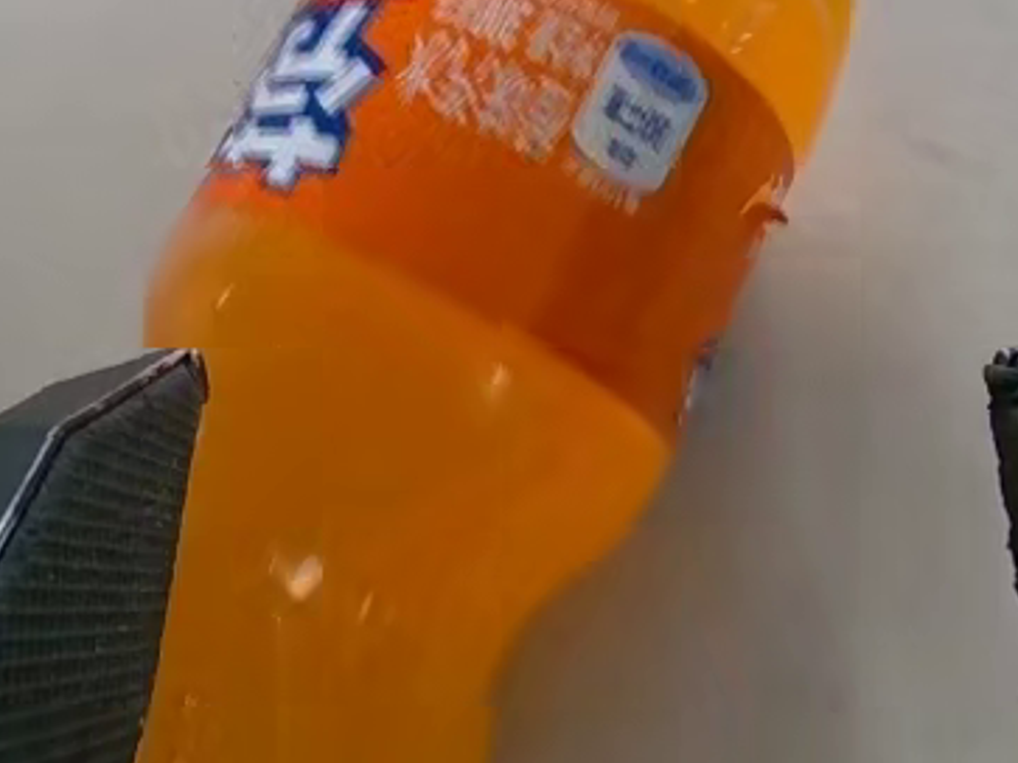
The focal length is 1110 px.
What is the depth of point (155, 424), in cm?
8.9
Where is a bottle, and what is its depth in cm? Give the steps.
Location: (461, 248)
Edge pixels: (165, 259), (654, 483)
Size in the image = √((654 − 165)² + (483 − 259)²) = 538 px
Physical size ≈ 5.9 cm
Distance from the camera = focal length × physical size / size in the image = 1110 × 5.9 / 538 = 12.2 cm
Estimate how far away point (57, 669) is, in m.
0.070
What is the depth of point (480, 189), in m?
0.116
